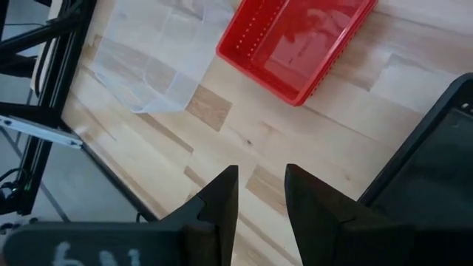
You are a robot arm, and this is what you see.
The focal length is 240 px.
With respect to the gripper tips, the lateral displacement of the red basket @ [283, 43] is 5.0 cm right.
Per the wrist feed, pointing the jaws at the red basket needs a move up.
In this image, the depth of the red basket is roughly 30.7 cm.
